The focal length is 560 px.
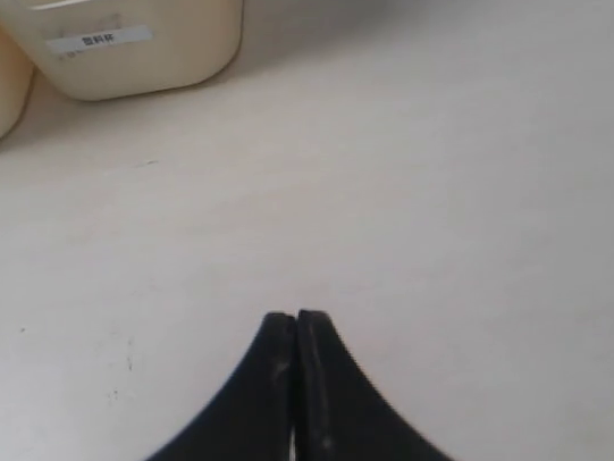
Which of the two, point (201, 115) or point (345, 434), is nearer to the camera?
point (345, 434)

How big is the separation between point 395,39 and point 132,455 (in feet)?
1.045

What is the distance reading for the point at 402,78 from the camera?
384mm

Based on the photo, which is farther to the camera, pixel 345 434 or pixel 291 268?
pixel 291 268

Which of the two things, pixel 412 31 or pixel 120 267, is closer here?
pixel 120 267

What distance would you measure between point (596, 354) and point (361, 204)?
14.2cm

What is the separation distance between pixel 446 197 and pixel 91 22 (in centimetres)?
25.3

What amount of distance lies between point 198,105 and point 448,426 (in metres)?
0.276

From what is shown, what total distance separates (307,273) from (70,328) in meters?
0.141

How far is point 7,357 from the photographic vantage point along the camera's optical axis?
1.070 feet

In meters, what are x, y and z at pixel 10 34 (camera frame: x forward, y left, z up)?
(0.379, 0.203, 0.134)

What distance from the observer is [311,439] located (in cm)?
7.8

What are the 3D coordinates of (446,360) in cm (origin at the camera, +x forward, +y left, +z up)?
(27.6, -6.8, -6.3)

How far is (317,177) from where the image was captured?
352 mm

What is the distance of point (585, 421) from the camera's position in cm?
25.2

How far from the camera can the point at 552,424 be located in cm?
25.4

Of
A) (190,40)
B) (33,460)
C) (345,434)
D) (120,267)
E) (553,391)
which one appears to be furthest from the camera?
(190,40)

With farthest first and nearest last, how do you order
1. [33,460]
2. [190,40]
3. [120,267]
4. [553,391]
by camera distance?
[190,40] > [120,267] > [33,460] > [553,391]

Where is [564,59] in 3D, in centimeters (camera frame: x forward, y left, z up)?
(36.4, -16.7, 11.1)

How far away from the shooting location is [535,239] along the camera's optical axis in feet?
0.987

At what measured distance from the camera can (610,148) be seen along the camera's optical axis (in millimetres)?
321

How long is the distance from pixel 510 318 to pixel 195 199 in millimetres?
201

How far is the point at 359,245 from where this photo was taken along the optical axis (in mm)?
320
